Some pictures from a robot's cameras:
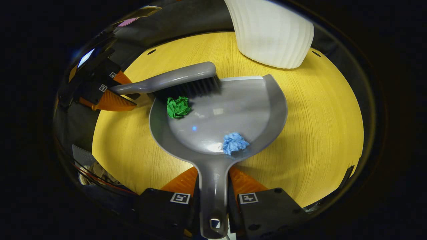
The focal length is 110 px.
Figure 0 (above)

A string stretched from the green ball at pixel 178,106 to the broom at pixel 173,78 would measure 0.054 metres.
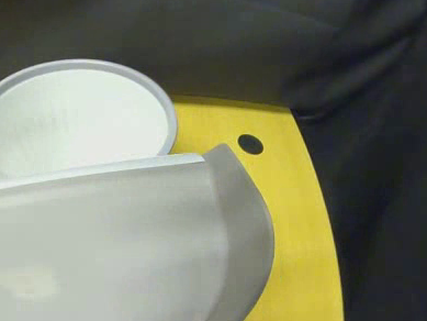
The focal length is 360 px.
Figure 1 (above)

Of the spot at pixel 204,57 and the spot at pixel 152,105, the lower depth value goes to the spot at pixel 152,105.
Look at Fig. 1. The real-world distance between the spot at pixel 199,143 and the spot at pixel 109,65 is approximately 0.320 metres.
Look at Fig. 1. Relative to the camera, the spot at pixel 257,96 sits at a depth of 0.709 metres.
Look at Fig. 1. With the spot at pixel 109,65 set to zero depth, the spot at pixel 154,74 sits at 0.194 metres.
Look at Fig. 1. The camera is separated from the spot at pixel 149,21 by 0.500 metres.
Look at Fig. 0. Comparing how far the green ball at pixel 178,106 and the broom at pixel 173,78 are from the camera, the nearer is the broom.
